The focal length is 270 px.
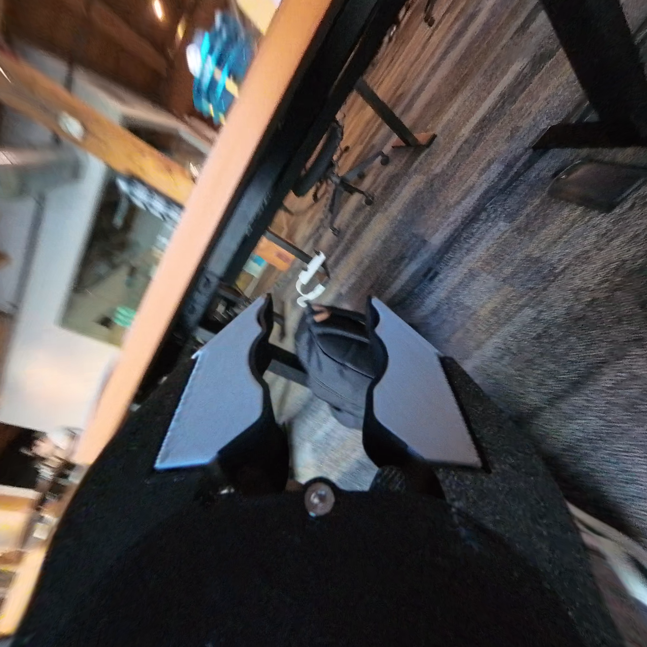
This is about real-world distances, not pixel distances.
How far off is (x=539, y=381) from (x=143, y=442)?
0.779 meters

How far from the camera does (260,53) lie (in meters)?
0.222

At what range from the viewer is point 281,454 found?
1.346 m

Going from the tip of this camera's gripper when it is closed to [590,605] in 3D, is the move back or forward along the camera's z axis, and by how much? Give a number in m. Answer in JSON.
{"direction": "back", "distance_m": 0.110}

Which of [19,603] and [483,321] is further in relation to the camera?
[19,603]

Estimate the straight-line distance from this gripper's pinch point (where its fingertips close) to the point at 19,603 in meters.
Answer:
1.660

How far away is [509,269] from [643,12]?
2.919 feet

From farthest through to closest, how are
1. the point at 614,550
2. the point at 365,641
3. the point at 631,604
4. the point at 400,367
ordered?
the point at 614,550, the point at 631,604, the point at 400,367, the point at 365,641

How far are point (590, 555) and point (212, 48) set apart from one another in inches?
34.94

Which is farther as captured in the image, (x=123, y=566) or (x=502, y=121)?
(x=502, y=121)

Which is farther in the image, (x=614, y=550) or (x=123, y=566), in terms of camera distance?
(x=614, y=550)

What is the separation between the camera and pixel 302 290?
2.343 metres

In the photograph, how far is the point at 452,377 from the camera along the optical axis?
0.084 metres

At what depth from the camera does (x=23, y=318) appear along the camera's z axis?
4.427 m

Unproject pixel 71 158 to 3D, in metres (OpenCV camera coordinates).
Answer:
(-2.949, -1.929, 3.174)

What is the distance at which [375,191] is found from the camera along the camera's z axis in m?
1.951

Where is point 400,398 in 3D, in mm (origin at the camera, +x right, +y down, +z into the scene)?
(22, 21, 77)

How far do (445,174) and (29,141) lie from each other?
4611 millimetres

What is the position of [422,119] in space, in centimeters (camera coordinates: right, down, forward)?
(67.6, -139.5, 185.6)

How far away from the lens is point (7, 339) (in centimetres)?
453.4

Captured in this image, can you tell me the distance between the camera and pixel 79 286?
14.384ft

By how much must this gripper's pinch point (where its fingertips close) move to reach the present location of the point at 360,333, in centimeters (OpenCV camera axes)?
(9.0, 4.0, 51.8)

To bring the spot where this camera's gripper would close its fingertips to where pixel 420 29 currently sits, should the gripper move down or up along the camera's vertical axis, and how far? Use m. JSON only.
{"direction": "up", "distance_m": 3.326}

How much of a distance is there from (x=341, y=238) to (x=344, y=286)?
605mm

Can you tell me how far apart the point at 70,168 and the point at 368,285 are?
4.026 metres

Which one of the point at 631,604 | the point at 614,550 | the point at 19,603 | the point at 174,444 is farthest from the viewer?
the point at 19,603

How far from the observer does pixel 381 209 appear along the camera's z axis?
68.71 inches
